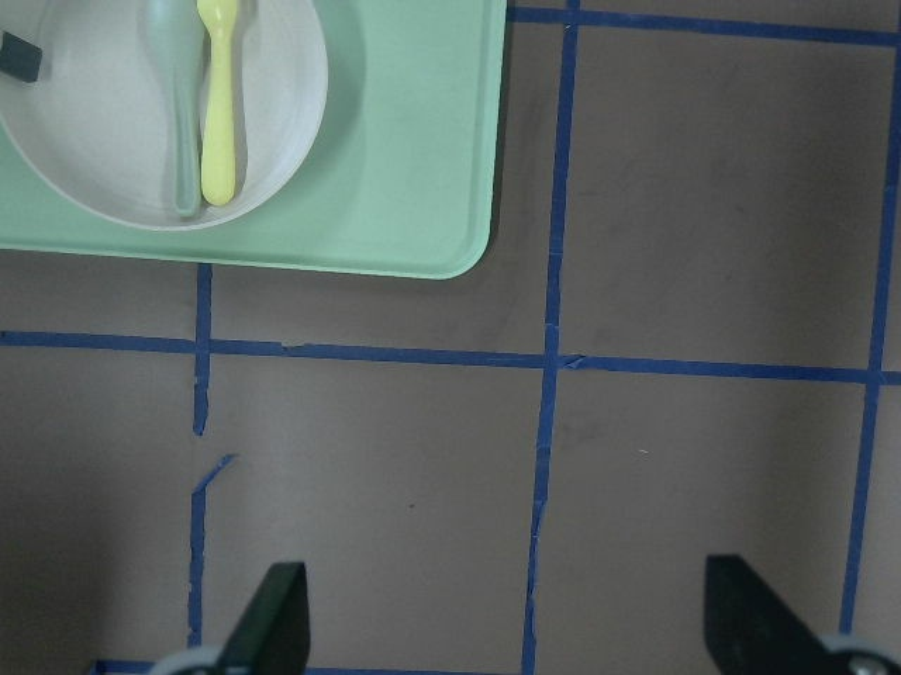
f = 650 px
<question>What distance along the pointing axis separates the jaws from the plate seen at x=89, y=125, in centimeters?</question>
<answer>Close to 29.4 cm.</answer>
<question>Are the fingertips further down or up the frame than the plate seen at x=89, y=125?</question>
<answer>The fingertips are further down in the frame.</answer>
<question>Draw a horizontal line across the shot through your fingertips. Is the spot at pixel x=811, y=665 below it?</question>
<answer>Yes.</answer>
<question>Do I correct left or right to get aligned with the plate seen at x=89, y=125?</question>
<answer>I'm going with left.</answer>
